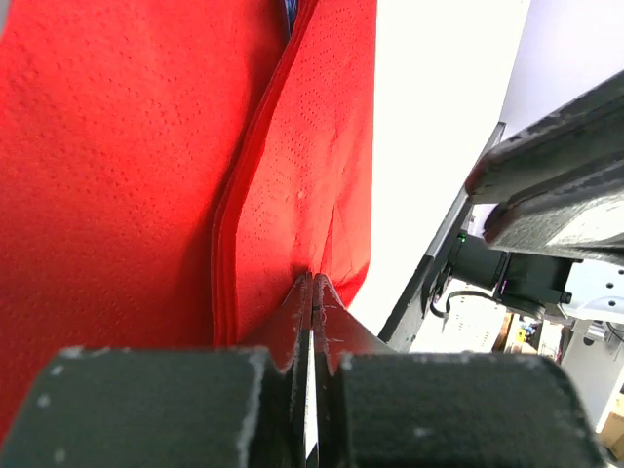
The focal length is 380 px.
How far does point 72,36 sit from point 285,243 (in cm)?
7.6

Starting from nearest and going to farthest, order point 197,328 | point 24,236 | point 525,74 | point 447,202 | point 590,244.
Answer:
1. point 24,236
2. point 590,244
3. point 197,328
4. point 447,202
5. point 525,74

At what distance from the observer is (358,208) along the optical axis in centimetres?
16.1

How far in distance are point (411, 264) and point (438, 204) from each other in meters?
0.072

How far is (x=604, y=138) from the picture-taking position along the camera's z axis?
0.272 ft

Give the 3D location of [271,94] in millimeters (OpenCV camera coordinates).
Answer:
(-11, -36, 96)

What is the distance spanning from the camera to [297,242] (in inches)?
5.01

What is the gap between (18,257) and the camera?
2.42 inches

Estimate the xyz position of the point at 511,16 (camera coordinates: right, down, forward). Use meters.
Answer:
(0.210, -0.237, 0.405)

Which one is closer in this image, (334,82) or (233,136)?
(233,136)

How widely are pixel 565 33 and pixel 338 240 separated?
0.605 meters

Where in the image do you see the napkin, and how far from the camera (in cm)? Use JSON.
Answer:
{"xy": [117, 146], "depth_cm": 7.0}

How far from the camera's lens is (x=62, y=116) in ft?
0.197

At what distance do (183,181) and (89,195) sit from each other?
2.2 cm

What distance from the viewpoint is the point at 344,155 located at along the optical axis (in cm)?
13.8

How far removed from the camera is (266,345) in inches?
3.18

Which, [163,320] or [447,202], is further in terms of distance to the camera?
[447,202]

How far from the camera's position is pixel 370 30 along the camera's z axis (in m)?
0.124
